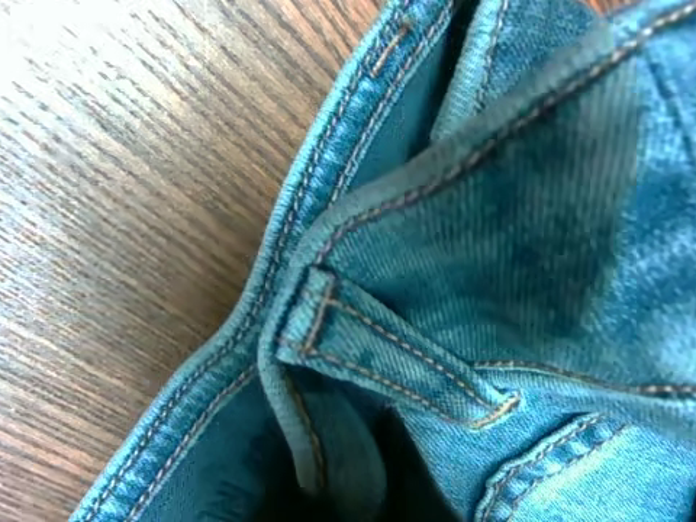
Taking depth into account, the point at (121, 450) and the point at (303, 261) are 50 millimeters apart.
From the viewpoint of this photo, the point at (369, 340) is 81 millimeters away.
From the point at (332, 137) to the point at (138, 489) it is 75 millimeters.
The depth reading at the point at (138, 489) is 89 millimeters.
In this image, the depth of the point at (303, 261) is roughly 81 millimeters.
